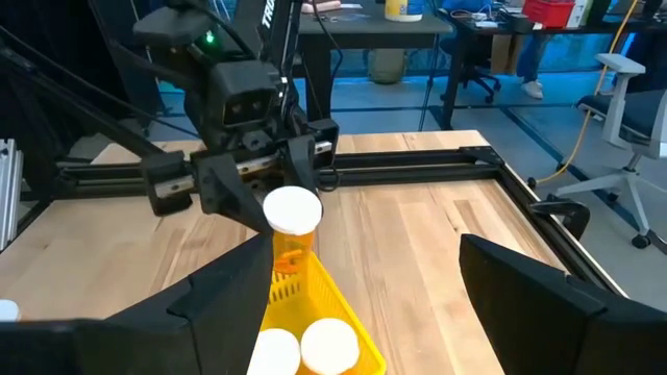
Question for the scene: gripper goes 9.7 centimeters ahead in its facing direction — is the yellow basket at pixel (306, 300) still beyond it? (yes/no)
Yes
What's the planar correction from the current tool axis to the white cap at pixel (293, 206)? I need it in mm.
You'd move 48 millimeters left and 52 millimeters down.
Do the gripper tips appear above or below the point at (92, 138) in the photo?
In the photo, the gripper tips are below the point at (92, 138).
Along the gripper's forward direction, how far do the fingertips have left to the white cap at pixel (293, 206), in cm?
14.8 centimeters from the fingertips.
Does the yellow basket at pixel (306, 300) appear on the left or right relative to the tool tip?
From what I can see, left.
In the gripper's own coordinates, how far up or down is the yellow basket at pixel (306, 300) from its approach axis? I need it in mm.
Shift 194 millimeters down.
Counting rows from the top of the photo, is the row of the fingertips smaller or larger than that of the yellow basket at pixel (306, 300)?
The row number is smaller for the fingertips.
